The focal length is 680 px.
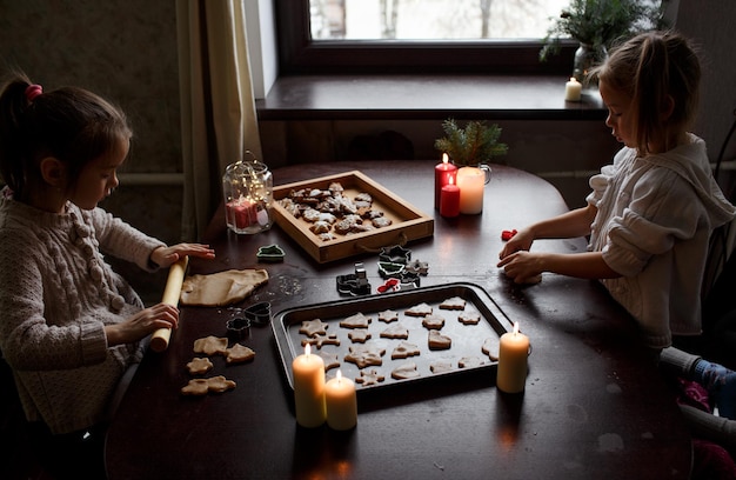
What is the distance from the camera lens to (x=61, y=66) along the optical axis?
7.81 feet

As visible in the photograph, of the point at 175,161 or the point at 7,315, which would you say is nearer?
the point at 7,315

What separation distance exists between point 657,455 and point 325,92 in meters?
1.85

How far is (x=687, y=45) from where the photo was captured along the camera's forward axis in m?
1.45

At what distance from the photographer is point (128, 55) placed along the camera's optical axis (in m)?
2.38

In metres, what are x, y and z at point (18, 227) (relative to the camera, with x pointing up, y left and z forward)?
(0.03, 0.71, 1.39)

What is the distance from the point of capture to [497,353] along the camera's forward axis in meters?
1.31

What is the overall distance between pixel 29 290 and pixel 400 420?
776 millimetres

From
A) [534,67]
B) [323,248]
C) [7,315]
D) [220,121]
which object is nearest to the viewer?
[7,315]

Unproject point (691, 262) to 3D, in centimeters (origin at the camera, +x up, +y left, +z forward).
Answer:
(-5, -71, 150)

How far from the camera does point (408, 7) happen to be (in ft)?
8.87

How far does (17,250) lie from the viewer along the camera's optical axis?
1374 mm

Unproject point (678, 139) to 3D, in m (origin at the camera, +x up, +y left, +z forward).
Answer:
(0.22, -0.68, 1.50)

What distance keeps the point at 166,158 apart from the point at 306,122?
545 mm

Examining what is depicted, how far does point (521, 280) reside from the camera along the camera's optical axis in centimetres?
154

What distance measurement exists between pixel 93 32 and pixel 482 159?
1.41 meters

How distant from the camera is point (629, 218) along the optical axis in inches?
56.7

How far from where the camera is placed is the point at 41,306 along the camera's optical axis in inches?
53.3

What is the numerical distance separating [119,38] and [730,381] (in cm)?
212

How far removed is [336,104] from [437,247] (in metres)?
0.91

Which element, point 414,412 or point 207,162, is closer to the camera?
point 414,412

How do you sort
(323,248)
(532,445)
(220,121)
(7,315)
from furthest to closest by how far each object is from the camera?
(220,121)
(323,248)
(7,315)
(532,445)
